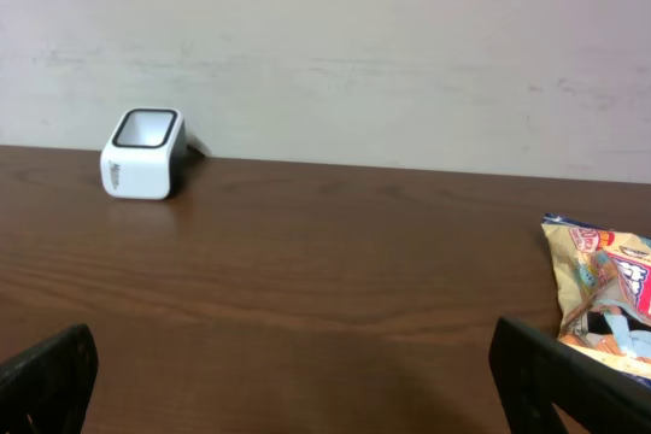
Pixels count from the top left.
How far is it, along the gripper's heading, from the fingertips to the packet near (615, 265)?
About 0.222 m.
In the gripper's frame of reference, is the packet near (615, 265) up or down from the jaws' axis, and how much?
Down 0.111 m.
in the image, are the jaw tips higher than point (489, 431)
Yes.
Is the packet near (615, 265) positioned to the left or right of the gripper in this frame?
Right.
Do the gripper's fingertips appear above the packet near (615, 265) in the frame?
No.
